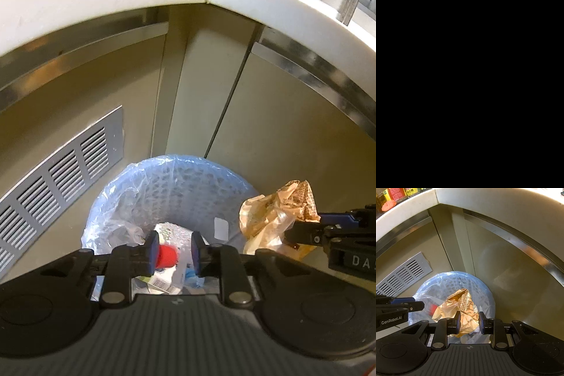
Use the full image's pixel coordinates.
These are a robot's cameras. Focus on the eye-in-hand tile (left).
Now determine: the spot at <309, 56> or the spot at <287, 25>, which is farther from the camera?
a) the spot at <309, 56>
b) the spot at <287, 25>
a)
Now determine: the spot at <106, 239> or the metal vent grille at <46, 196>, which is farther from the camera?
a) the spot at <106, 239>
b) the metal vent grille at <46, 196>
a)
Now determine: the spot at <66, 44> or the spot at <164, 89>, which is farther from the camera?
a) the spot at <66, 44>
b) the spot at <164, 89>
b)
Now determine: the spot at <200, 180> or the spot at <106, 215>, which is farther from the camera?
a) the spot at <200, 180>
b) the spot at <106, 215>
a)
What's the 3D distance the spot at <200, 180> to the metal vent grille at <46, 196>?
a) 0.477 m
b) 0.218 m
b)
